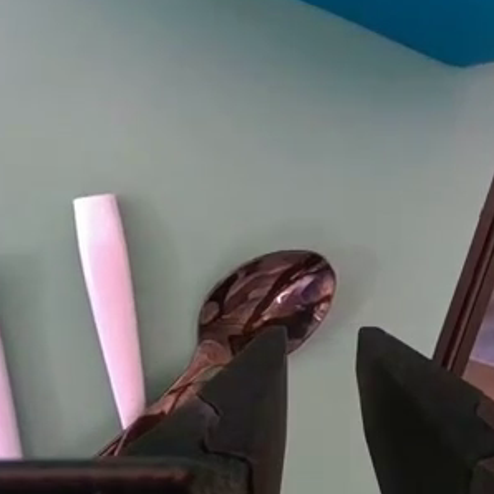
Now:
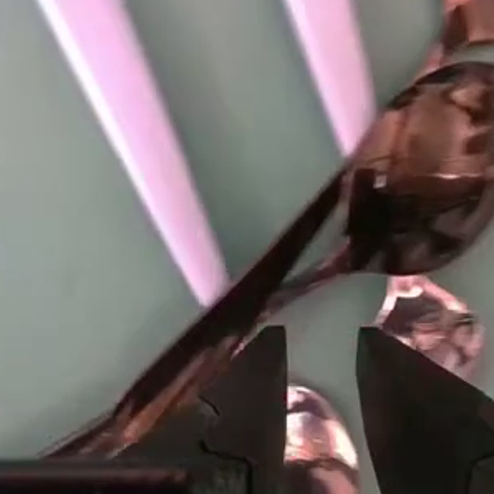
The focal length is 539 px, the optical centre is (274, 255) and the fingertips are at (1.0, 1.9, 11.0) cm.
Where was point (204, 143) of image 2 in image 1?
[32, 409]
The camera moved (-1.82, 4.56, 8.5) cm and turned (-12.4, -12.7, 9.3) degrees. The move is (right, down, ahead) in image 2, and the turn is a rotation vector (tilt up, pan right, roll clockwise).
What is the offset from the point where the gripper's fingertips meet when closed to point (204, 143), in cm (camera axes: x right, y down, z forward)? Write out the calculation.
Same point in image 1: (32, 409)
Lens distortion: small
Without the rotation = (32, 409) rotated by (12.4, 12.7, -9.3) degrees = (187, 306)
Parallax in y = 306 - 143 = 163 px
Pixels from centre = 306 - 255 = 51 px
Depth = (focal length * move down - pixels from centre * move ahead) / parallax = (539 * 4.56 - 51 * 8.5) / 163 = (2457.84 - 433.5) / 163 = 2024.34 / 163 = 12.4 cm
Right of the camera = (x - centre x) * depth / focal length = (204 - 274) * 12.4 / 539 = -1.6 cm
Down from the camera = (y - centre y) * depth / focal length = (143 - 255) * 12.4 / 539 = -2.6 cm
Offset = (right, down, depth) - fingertips = (-1.6, -2.6, 12.4) - (1.0, 1.9, 11.0) = (-2.6, -4.5, 1.4) cm
Between the fingers? no
